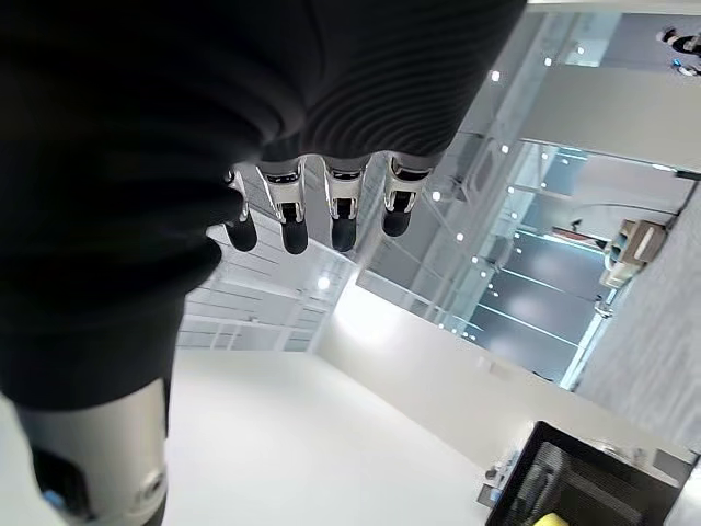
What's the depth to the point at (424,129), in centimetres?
8.1 centimetres
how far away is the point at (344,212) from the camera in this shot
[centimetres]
18.0 centimetres
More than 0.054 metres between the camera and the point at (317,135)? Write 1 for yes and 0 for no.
1
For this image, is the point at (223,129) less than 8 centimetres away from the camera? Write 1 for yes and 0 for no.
1
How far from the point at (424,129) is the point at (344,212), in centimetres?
10.0 centimetres
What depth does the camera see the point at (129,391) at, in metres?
0.063 metres
